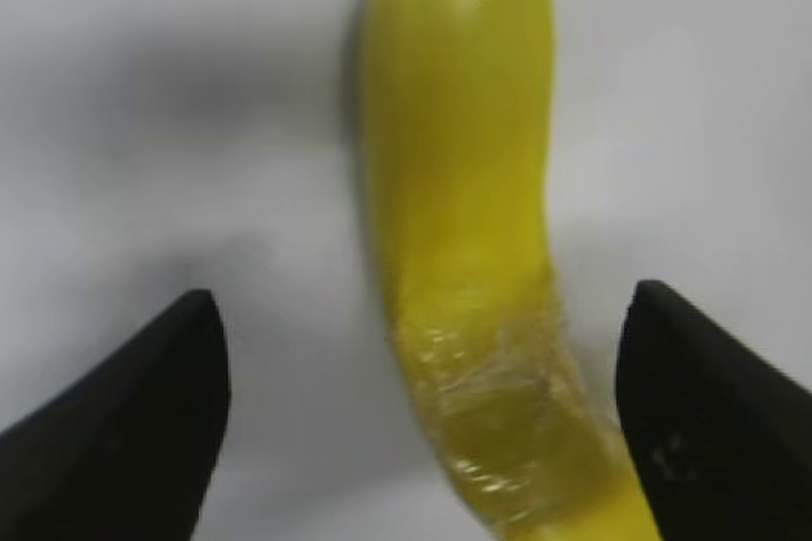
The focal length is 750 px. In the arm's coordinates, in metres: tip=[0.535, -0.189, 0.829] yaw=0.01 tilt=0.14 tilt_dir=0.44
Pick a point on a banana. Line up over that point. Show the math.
Banana: at (472, 265)
Spot straight below the gripper: (417, 306)
Error right in the image ≈ 0.010 m
Error up in the image ≈ 0.007 m
Image right, in the arm's axes = (cos(yaw), sin(yaw)) = (cos(0.01), sin(0.01)) = (1.000, 0.010)
Image up, in the arm's axes = (-sin(yaw), cos(yaw)) = (-0.010, 1.000)
Move = error right * image right + error up * image up = 0.010 * (1.000, 0.010) + 0.007 * (-0.010, 1.000) = (0.010, 0.007) m
New position = tip + move = (0.535, -0.189) + (0.010, 0.007) = (0.545, -0.182) m
Distance to move = sqrt(0.010^2 + 0.007^2) = 0.012 m
Lined up already (within 0.02 m)? 0.012 < 0.02, so yes
